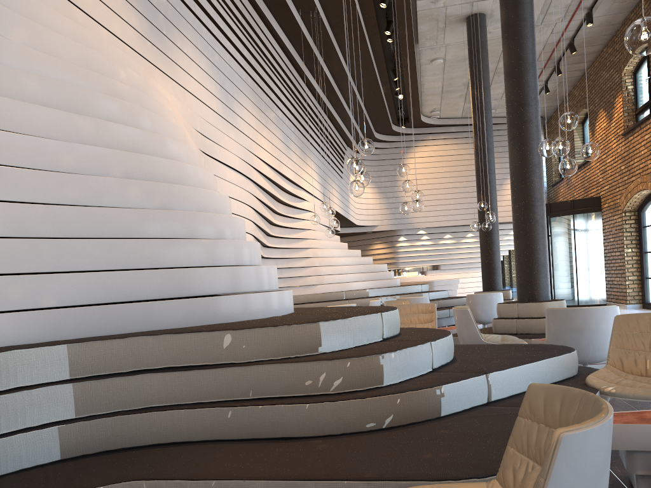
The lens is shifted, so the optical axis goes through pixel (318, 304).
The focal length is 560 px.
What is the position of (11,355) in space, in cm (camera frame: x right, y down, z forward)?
(-136, 23, 248)

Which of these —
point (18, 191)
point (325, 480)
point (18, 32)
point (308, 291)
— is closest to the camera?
point (325, 480)

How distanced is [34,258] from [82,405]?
795mm

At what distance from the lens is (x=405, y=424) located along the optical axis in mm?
2747

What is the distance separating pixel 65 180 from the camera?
118 inches

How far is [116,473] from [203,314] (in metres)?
1.10

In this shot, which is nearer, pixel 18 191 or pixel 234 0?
pixel 18 191

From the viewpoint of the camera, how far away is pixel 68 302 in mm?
2910

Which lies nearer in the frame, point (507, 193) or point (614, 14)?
point (614, 14)

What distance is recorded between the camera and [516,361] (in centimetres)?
338

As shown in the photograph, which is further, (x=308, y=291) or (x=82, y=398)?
(x=308, y=291)

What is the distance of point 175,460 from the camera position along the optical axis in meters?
2.47

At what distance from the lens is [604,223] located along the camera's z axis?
552 inches

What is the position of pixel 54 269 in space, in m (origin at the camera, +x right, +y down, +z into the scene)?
(-1.36, -0.18, 2.88)

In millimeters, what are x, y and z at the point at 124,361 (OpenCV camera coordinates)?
(-956, 278, 2753)

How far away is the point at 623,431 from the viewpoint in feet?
8.38

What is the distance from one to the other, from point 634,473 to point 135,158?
3.16 meters

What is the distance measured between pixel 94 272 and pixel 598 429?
2.57 meters

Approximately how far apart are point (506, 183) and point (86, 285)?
1795cm

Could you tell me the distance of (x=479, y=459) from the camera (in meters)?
2.19

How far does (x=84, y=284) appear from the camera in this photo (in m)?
2.96

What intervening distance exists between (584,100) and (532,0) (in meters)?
9.92

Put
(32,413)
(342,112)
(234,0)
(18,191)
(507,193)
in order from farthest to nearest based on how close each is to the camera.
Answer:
(507,193) > (342,112) > (234,0) > (18,191) > (32,413)
